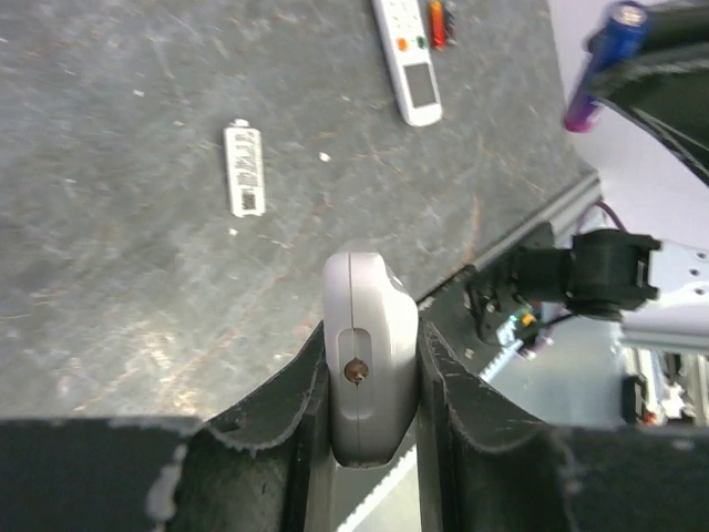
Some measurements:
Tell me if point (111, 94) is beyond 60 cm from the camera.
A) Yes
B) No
B
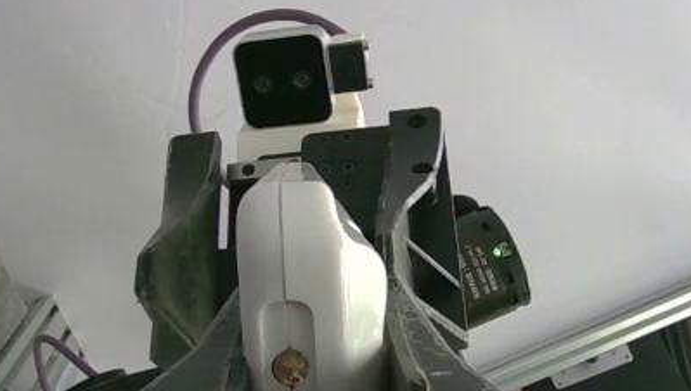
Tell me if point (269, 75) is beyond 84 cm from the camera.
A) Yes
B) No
B
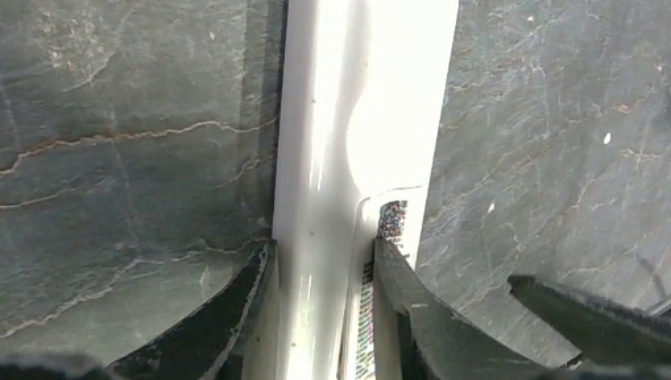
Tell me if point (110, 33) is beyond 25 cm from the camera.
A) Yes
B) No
B
